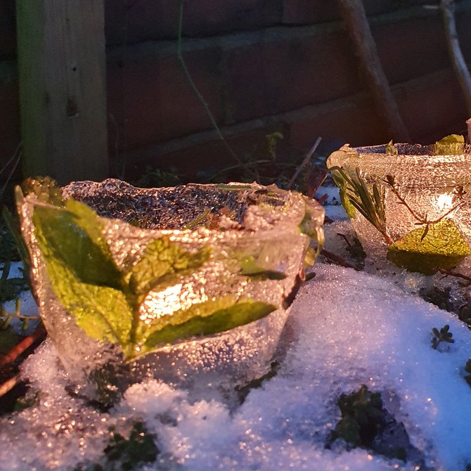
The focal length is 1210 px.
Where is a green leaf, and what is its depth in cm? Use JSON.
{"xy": [204, 321], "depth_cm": 49.2}
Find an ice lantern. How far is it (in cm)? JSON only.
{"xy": [167, 275], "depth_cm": 49.0}
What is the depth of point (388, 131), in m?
1.25
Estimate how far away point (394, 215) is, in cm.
65.0
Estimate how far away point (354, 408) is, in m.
0.51
